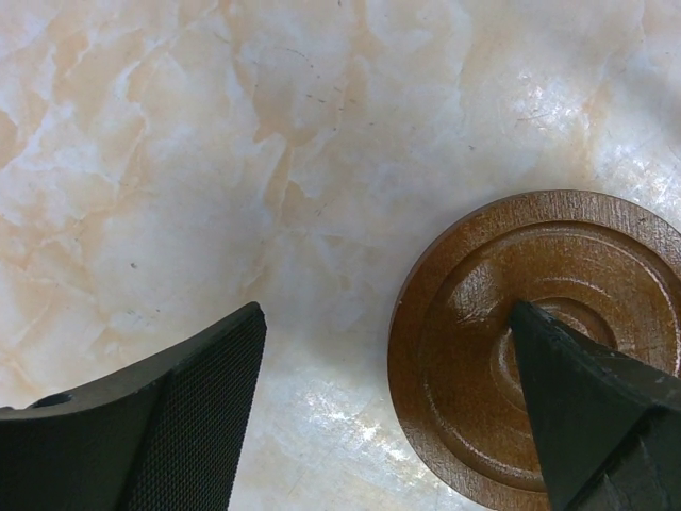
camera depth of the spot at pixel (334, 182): 15.1 cm.
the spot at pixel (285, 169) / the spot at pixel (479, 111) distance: 6.5 cm.
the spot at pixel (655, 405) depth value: 6.5 cm.
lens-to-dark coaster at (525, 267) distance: 14.2 cm.
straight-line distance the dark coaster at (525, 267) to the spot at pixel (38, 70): 16.9 cm.
